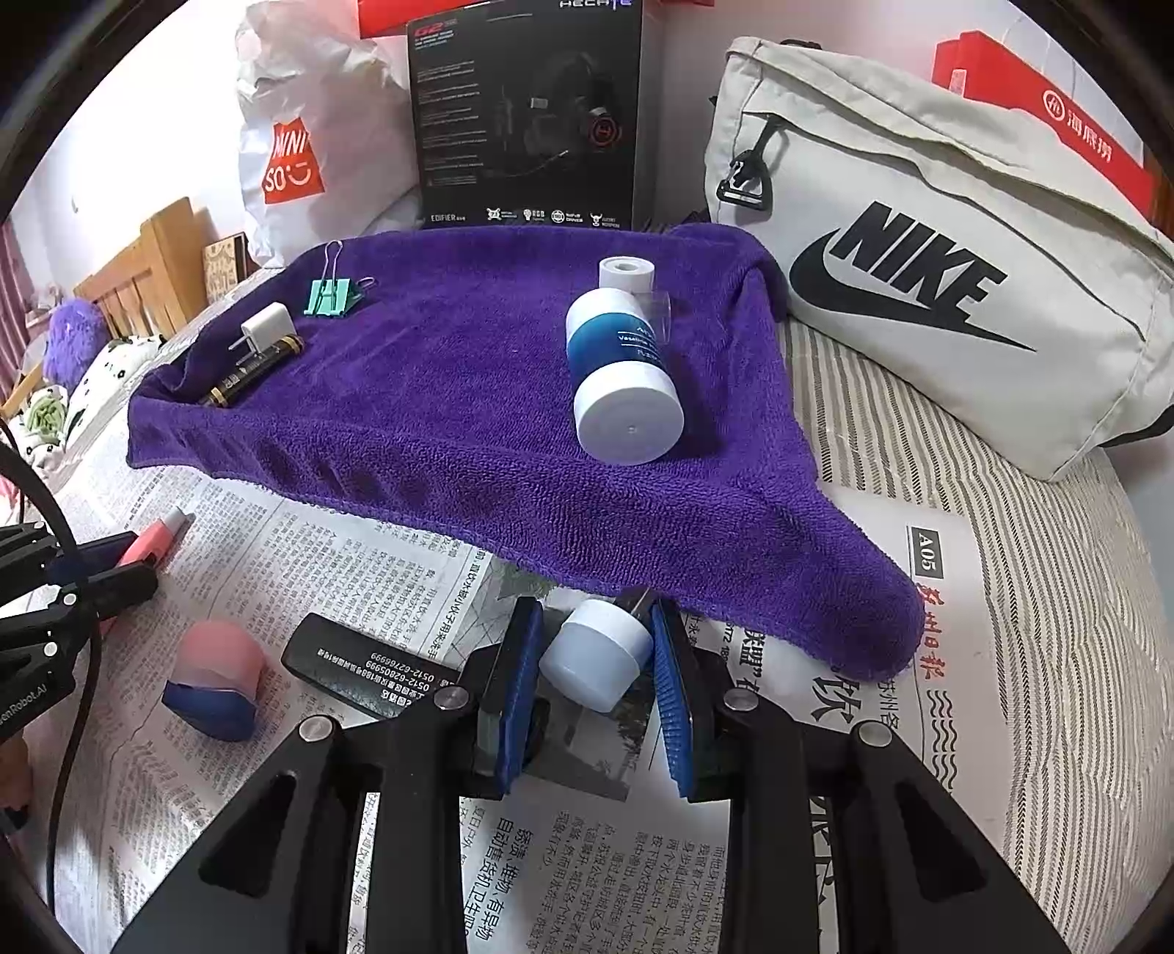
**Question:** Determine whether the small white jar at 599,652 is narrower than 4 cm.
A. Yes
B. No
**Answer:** A. Yes

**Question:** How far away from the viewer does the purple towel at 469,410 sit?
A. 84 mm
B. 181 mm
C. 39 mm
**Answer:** B. 181 mm

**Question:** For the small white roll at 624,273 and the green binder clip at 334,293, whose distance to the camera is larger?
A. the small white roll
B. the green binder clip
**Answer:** B. the green binder clip

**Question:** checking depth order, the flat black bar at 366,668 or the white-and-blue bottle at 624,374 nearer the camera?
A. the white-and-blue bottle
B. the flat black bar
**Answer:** B. the flat black bar

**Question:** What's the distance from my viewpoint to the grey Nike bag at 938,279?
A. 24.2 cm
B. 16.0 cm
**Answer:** B. 16.0 cm

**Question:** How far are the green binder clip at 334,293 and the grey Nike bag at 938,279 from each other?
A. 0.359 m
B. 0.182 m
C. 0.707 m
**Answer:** A. 0.359 m

